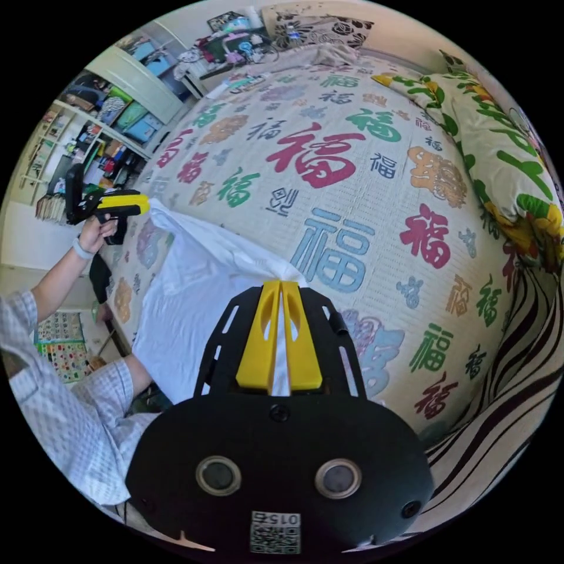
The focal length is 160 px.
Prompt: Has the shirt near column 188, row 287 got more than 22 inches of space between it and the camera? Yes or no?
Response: no

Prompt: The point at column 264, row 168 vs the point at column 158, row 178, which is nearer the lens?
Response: the point at column 264, row 168

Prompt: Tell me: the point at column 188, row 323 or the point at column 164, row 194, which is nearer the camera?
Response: the point at column 188, row 323

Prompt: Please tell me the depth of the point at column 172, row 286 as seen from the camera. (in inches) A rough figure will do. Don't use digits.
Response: fifteen inches

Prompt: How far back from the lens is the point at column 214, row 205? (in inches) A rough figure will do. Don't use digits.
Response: thirteen inches

